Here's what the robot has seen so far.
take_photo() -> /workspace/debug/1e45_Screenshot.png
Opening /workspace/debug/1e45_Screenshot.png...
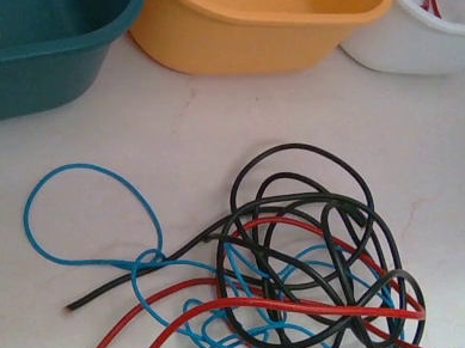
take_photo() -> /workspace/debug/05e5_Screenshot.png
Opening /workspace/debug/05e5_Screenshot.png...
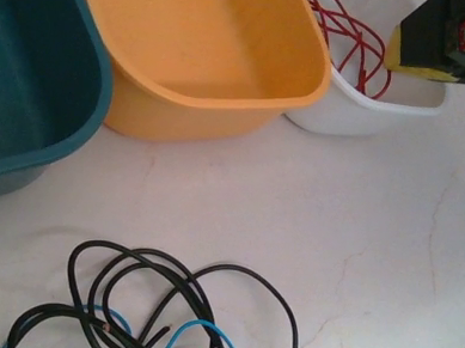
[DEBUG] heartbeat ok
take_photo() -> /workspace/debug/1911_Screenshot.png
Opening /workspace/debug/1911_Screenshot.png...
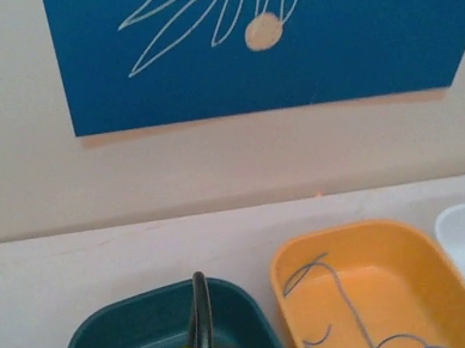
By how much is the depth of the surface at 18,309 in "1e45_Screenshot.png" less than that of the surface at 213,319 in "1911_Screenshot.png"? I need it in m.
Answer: 0.247 m
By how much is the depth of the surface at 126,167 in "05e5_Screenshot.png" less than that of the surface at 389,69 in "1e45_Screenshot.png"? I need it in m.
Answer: 0.085 m
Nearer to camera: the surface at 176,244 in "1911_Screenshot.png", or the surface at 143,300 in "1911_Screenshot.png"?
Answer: The surface at 143,300 in "1911_Screenshot.png"
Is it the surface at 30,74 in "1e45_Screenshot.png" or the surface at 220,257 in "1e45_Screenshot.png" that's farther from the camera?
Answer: The surface at 220,257 in "1e45_Screenshot.png"
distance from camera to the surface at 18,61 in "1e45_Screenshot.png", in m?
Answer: ~0.170 m
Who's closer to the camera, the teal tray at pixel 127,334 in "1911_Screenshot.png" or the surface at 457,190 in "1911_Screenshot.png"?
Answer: The teal tray at pixel 127,334 in "1911_Screenshot.png"
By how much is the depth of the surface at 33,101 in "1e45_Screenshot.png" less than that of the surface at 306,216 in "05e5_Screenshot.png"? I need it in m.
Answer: 0.136 m
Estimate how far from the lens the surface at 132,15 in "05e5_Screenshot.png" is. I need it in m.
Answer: ~0.323 m
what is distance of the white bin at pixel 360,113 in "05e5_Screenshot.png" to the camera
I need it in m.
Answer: ~0.353 m
